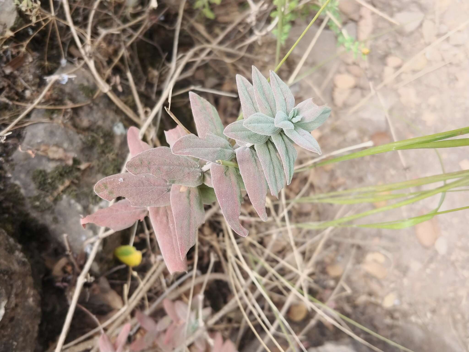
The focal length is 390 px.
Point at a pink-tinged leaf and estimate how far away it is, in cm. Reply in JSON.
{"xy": [135, 189], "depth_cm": 20.2}
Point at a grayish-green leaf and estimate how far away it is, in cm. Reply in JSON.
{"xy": [167, 166], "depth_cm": 18.8}
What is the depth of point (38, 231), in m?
0.260
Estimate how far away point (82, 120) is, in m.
0.266
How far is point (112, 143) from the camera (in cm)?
27.7
